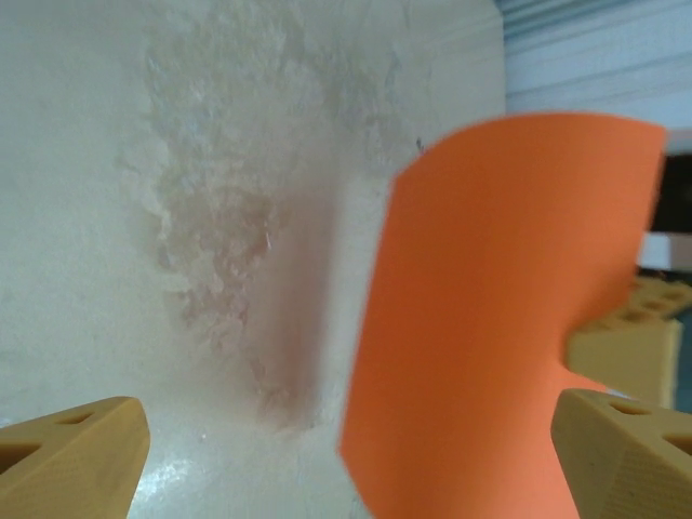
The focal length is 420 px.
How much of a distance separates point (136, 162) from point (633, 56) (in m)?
0.753

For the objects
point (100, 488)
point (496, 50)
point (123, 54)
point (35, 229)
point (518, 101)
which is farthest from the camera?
point (518, 101)

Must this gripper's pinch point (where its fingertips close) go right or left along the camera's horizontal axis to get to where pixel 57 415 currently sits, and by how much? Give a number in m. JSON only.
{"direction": "left", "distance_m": 0.056}

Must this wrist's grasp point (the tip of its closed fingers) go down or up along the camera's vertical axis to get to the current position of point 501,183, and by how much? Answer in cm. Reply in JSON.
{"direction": "up", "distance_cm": 6.6}

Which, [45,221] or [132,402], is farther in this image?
[45,221]

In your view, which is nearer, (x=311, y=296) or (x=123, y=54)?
(x=123, y=54)

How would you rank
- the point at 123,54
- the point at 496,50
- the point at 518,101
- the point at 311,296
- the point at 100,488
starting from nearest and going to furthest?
the point at 100,488 < the point at 123,54 < the point at 311,296 < the point at 496,50 < the point at 518,101

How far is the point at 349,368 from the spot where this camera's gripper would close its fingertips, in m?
0.245

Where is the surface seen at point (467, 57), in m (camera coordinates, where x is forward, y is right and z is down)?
(0.553, 0.166, -0.263)

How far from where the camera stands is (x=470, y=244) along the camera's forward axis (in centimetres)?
18.8

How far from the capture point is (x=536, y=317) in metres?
0.171

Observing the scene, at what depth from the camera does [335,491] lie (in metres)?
0.316

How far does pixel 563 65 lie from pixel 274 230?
0.669 meters

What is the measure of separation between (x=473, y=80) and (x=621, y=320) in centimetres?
48.1

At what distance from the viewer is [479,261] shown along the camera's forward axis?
185 millimetres

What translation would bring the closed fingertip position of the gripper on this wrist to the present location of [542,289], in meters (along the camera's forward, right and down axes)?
(0.077, 0.081, -0.021)

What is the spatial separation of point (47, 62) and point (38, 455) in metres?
0.163

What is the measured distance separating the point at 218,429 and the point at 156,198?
12.9 centimetres

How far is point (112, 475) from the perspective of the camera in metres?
0.082

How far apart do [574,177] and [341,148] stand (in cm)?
18.8

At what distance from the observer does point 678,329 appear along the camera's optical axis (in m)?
0.158

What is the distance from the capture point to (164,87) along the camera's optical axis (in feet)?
0.681

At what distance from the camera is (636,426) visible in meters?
0.071

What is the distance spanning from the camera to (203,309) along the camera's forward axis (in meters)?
0.225

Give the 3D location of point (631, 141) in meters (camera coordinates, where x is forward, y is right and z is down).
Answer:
(0.173, 0.121, -0.048)

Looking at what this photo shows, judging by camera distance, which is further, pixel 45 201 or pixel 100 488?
pixel 45 201

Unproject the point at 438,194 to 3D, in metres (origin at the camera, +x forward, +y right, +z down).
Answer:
(0.205, 0.047, -0.030)
